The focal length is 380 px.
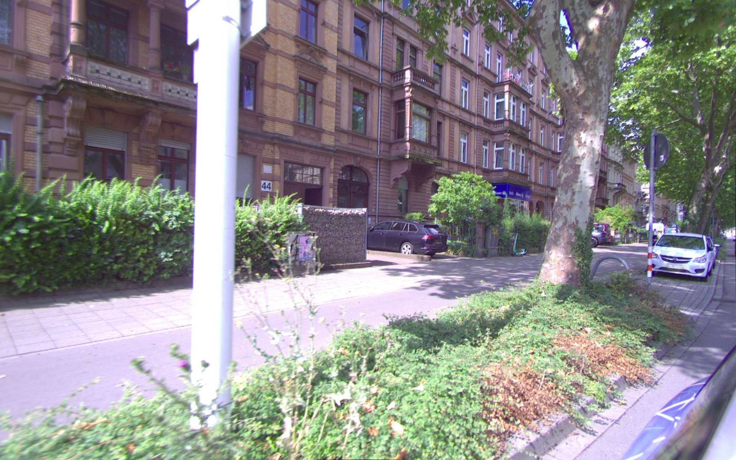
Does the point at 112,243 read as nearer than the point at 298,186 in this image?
Yes

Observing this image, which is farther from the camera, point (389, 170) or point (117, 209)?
point (389, 170)

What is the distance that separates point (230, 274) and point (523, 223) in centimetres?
1566

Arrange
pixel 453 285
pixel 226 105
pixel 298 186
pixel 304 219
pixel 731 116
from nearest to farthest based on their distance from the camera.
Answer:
pixel 226 105, pixel 453 285, pixel 304 219, pixel 298 186, pixel 731 116

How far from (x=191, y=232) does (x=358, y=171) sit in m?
14.1

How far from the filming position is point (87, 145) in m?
11.2

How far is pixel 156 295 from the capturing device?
260 inches

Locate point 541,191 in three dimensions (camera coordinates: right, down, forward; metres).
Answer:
(17.76, -3.33, 37.96)

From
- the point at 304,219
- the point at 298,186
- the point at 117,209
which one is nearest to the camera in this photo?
the point at 117,209

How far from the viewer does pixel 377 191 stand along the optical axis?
66.6 feet

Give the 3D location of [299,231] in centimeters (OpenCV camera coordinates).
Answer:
(-156, 14, 937)

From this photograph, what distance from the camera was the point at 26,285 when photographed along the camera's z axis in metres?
5.82

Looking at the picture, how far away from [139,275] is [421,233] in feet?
33.6

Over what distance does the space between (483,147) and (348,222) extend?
20886 millimetres

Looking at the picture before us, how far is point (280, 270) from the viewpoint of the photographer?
30.3 feet

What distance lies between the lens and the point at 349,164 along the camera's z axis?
62.3 ft

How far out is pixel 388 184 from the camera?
2077 centimetres

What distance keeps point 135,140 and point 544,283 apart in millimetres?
12079

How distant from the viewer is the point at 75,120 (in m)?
10.5

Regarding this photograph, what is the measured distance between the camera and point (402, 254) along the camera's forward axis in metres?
15.0

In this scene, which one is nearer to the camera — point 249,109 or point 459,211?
point 249,109

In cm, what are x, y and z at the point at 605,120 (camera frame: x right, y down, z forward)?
(372, -155, 583)

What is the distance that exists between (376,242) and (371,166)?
535 cm
